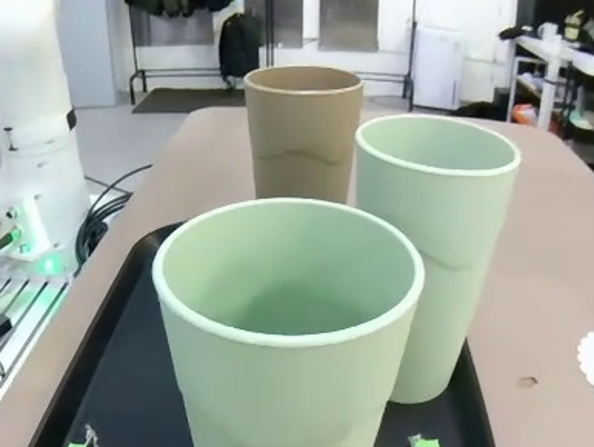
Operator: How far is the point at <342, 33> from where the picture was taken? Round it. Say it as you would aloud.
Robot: Three hundred ninety-one centimetres.
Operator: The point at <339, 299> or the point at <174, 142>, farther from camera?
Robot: The point at <174, 142>.
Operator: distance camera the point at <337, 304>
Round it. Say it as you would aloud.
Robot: Twenty-two centimetres.
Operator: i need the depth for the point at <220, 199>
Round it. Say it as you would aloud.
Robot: Fifty-eight centimetres.
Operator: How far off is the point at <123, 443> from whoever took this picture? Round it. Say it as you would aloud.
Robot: Twenty-nine centimetres.
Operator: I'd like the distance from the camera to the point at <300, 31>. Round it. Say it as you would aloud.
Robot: Three hundred ninety-two centimetres.
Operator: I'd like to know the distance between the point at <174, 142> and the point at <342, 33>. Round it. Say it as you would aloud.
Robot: Three hundred forty-six centimetres.
